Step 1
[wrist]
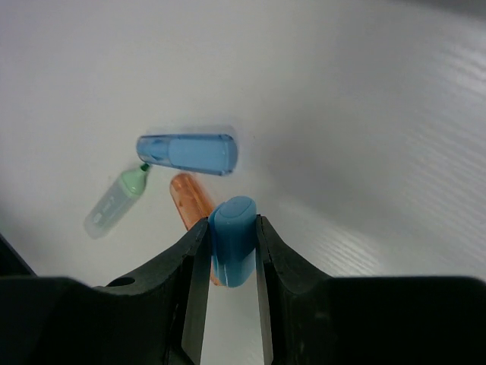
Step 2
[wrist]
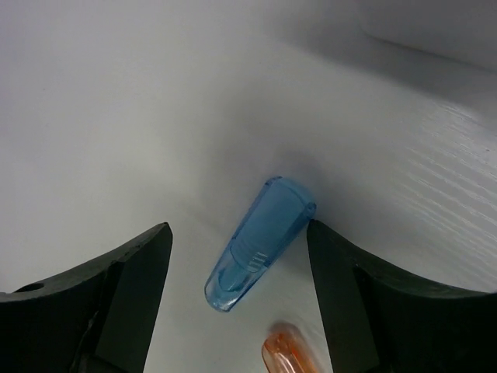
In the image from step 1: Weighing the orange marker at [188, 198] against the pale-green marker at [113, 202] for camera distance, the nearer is the orange marker.
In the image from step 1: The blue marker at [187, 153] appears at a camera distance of 20 cm.
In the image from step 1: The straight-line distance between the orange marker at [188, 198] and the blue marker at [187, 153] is 3 cm.
